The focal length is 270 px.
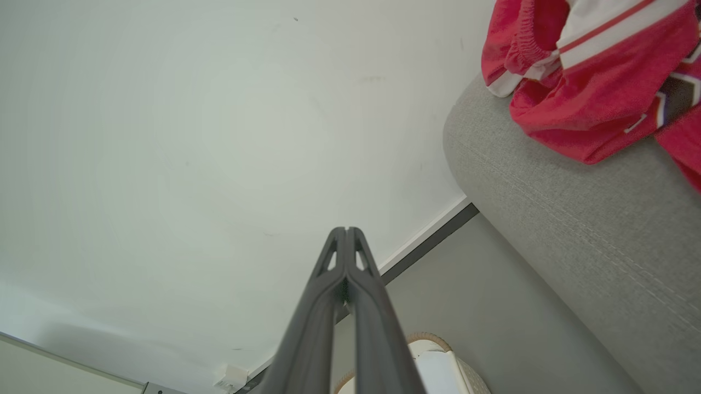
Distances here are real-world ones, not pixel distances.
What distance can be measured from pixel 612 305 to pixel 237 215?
2.145ft

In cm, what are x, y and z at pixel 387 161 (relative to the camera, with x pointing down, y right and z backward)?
(-13.0, 8.9, -60.1)

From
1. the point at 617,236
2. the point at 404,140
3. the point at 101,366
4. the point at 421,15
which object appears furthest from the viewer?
the point at 101,366

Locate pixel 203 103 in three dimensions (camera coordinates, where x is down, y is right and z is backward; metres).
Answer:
(-0.222, -0.278, -0.508)

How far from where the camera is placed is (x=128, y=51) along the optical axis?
17.75 inches

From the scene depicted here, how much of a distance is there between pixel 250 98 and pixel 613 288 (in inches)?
22.58

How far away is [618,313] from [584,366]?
306 mm

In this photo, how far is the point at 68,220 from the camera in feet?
2.018

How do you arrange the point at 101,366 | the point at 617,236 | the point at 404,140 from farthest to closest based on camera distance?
the point at 101,366 → the point at 404,140 → the point at 617,236

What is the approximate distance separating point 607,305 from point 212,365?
114.5 cm

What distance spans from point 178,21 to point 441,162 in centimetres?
57.0

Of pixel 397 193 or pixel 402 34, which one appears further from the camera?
pixel 397 193

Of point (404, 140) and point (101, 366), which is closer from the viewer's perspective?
point (404, 140)

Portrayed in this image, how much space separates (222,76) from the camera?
48.5 cm

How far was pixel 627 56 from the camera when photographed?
13.5 centimetres

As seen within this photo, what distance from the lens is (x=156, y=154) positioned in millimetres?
552

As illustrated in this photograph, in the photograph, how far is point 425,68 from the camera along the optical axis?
504 millimetres

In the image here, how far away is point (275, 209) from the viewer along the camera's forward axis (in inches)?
25.27

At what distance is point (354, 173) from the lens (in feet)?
1.996

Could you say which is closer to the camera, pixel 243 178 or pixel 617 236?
pixel 617 236

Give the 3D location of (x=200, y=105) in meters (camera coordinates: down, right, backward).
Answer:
(-0.219, -0.284, -0.508)

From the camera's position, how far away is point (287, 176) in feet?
1.967

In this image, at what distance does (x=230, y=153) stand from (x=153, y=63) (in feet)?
0.655
